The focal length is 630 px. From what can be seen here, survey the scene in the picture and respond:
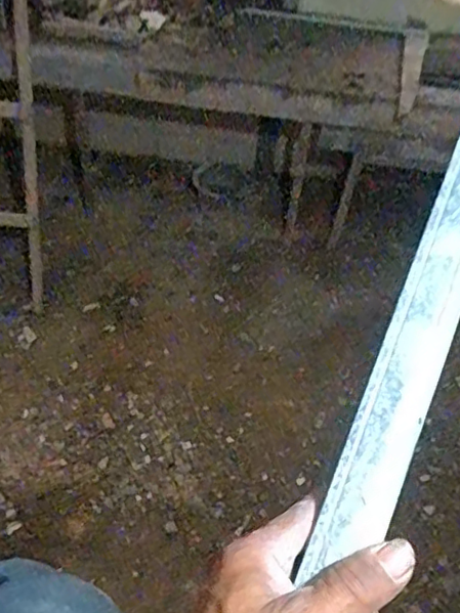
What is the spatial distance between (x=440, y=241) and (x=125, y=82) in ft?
8.71

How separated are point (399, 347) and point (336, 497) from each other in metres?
0.09

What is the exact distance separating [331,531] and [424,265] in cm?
15.3

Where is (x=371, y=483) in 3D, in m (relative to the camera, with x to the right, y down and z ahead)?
(0.067, 0.085, 0.298)

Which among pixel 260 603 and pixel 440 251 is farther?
pixel 440 251

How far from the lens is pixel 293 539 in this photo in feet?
0.96

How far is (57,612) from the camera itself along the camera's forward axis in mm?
331

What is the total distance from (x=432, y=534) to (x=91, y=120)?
2.17 meters

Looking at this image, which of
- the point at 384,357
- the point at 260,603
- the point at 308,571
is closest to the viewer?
the point at 260,603

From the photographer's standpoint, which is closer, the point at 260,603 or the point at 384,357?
the point at 260,603

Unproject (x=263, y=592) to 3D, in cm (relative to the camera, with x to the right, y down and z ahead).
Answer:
(1.5, 12.3, 25.9)

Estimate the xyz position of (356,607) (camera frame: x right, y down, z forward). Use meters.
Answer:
(0.053, 0.126, 0.253)

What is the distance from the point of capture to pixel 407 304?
0.35 meters

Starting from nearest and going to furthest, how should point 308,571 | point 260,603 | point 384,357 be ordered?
point 260,603 → point 308,571 → point 384,357

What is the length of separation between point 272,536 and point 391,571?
5.6 centimetres

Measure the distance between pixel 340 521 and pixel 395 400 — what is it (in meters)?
0.07

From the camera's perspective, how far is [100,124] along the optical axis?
2.79 m

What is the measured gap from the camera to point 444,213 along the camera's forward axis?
371 millimetres

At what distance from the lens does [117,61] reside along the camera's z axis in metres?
2.77

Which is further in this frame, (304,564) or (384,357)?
(384,357)

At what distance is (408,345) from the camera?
334mm

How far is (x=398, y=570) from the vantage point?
0.875 feet

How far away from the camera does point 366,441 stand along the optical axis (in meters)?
0.31
